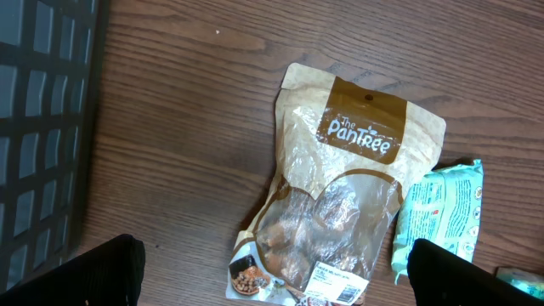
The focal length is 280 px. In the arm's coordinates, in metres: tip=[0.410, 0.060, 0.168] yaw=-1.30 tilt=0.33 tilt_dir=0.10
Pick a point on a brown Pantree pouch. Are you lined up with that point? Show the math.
Brown Pantree pouch: at (359, 139)
Where the gripper would land: (261, 164)
Offset right in the image ≈ 0.083 m
Offset up in the image ≈ 0.028 m
Image right, in the arm's axes = (cos(yaw), sin(yaw)) = (cos(-1.30), sin(-1.30)) = (0.267, -0.964)
Image up, in the arm's axes = (-sin(yaw), cos(yaw)) = (0.964, 0.267)
Move = offset right × image right + offset up × image up = 0.083 × (0.267, -0.964) + 0.028 × (0.964, 0.267) = (0.049, -0.073) m
Target = tip + move = (0.410, 0.060) + (0.049, -0.073) = (0.459, -0.013) m
Length of the move = √(0.049² + (-0.073)²) = 0.088 m
Lined up (within 0.02 m)? 0.088 ≥ 0.02, so no
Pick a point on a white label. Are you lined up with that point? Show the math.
White label: at (337, 286)
Where the gripper would land: (261, 164)
Offset right in the image ≈ 0.069 m
Offset up in the image ≈ -0.105 m
Image right, in the arm's axes = (cos(yaw), sin(yaw)) = (cos(-1.30), sin(-1.30)) = (0.267, -0.964)
Image up, in the arm's axes = (-sin(yaw), cos(yaw)) = (0.964, 0.267)
Move = offset right × image right + offset up × image up = 0.069 × (0.267, -0.964) + (-0.105) × (0.964, 0.267) = (-0.083, -0.095) m
Target = tip + move = (0.410, 0.060) + (-0.083, -0.095) = (0.327, -0.035) m
Length of the move = √((-0.083)² + (-0.095)²) = 0.126 m
Lined up (within 0.02 m)? 0.126 ≥ 0.02, so no
